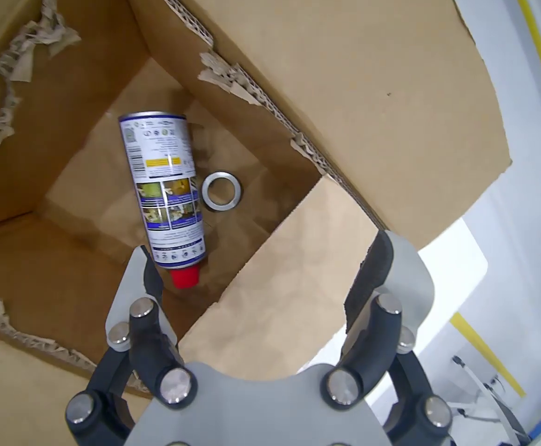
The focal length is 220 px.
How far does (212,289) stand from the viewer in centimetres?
33.2

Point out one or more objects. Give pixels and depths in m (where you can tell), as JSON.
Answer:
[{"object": "spray can", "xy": [165, 192], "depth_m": 0.227}, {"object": "metal ring", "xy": [221, 190]}]

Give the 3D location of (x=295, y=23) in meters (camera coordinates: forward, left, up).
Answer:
(0.124, -0.014, 0.115)

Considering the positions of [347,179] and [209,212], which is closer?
[347,179]

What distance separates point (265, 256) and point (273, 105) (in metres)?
0.116

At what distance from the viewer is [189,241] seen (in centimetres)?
25.1

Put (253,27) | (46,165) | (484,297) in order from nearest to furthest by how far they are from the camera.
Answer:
(253,27), (46,165), (484,297)

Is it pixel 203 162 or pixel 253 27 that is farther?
pixel 203 162

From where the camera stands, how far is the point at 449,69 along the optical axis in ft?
0.480

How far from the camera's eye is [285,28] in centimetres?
12.4

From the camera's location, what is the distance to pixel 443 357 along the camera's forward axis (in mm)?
1690

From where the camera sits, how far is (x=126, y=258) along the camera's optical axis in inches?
11.26

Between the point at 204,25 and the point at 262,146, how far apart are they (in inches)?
4.85

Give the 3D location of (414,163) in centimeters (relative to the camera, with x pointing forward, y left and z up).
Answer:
(17.4, -11.4, 4.6)

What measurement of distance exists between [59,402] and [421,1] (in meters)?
0.365

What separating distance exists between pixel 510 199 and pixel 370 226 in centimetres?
207.7

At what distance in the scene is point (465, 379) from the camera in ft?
6.257

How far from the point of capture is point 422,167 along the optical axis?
0.582ft
